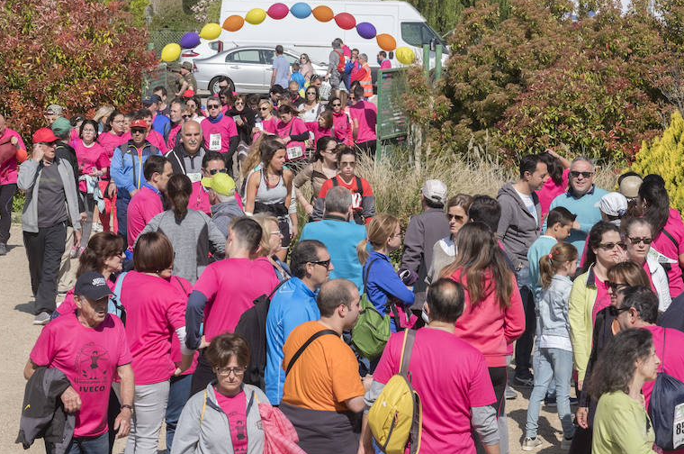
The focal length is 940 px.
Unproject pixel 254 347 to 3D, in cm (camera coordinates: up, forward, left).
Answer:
(-70, 547, 51)

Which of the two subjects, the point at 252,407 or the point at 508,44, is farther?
the point at 508,44

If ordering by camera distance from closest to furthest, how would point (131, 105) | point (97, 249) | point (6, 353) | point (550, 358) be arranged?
point (97, 249)
point (550, 358)
point (6, 353)
point (131, 105)

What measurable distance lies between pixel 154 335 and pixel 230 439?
1.27 metres

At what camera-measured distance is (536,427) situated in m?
7.08

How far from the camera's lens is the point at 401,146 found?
49.3ft

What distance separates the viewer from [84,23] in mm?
16990

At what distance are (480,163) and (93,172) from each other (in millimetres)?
5327

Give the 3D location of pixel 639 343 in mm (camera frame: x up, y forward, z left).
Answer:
(-558, 4476, -1424)

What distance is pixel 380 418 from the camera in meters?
4.50

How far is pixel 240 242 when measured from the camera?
231 inches

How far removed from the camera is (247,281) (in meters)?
5.77

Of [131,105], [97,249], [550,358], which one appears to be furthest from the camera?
[131,105]

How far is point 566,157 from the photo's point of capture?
500 inches

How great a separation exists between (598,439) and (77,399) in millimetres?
2740

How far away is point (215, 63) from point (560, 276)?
22081 millimetres

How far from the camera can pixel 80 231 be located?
10493mm

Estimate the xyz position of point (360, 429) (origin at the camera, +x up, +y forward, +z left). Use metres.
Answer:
(-1.09, 5.06, -0.10)

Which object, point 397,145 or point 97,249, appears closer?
point 97,249

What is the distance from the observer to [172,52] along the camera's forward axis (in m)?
25.5

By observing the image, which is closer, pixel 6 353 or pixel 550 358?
pixel 550 358

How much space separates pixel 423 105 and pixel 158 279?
9412 millimetres

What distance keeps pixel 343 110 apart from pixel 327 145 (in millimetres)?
5130
